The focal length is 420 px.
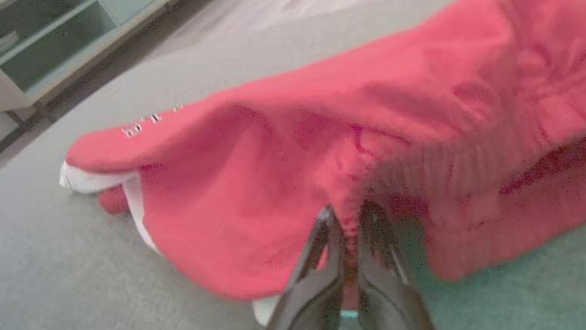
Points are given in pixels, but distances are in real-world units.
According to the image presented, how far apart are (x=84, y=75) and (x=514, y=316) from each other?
7.921 ft

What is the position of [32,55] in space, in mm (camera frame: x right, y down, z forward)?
(-1103, -465, 1927)

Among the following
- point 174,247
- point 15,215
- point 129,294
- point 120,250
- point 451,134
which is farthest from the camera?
point 15,215

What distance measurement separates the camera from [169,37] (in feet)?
7.481

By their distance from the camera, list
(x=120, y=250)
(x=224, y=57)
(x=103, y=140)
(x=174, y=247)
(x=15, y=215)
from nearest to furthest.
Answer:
(x=174, y=247), (x=120, y=250), (x=103, y=140), (x=15, y=215), (x=224, y=57)

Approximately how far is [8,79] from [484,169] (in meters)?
2.003

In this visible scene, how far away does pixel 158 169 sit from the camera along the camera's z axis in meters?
0.199

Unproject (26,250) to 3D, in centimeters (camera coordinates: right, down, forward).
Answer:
(-17.3, 5.6, 29.0)

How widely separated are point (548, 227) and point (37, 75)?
2208 mm

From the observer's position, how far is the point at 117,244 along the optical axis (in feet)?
0.773

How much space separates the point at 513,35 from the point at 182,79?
1.111 ft

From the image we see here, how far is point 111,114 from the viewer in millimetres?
427

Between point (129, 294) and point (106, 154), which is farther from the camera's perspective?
point (106, 154)

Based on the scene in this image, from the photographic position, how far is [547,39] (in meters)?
0.107

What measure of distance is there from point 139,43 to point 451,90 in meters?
2.618

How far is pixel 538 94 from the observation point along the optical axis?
10.6 centimetres

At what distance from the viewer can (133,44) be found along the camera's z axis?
8.359ft

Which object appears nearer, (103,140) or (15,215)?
(103,140)

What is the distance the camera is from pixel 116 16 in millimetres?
2058

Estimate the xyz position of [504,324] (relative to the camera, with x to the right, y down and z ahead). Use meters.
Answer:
(0.058, 0.044, 0.107)

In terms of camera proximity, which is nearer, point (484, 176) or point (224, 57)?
point (484, 176)

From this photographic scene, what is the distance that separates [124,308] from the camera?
7.71 inches

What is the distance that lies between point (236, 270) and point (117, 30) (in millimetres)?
2173
